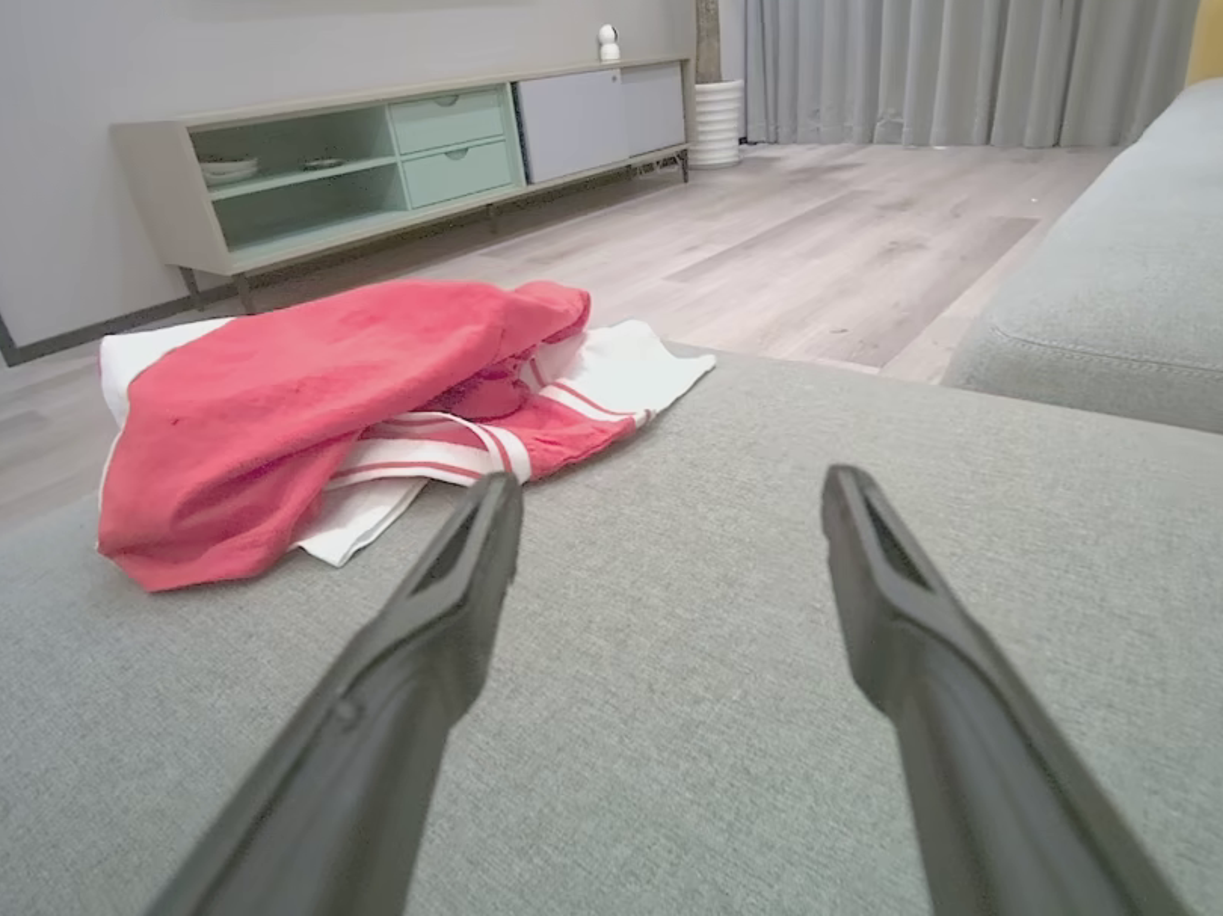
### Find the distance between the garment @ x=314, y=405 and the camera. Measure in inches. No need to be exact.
Approx. 14 inches

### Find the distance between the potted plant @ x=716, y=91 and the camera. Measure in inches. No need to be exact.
Approx. 133 inches

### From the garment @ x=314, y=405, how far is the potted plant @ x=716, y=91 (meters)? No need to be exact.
Approx. 3.43 meters

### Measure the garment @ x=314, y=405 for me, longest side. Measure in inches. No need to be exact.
Approx. 13 inches

